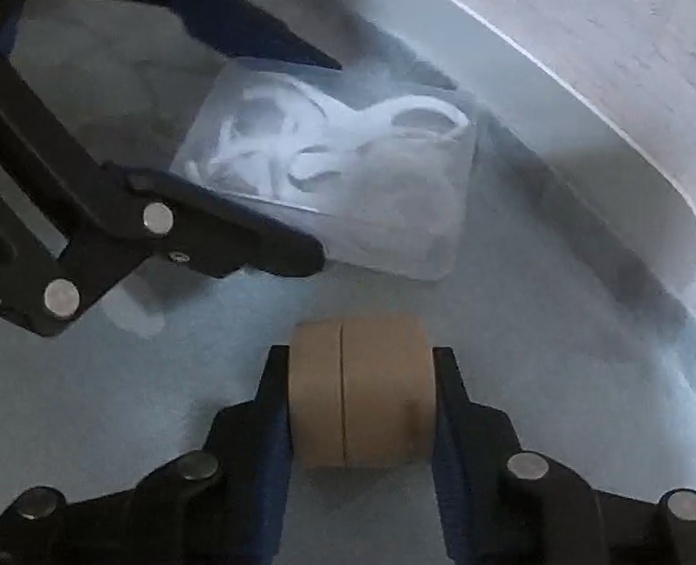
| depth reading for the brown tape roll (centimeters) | 10.7 |
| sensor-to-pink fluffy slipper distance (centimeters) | no pink fluffy slipper in this image |
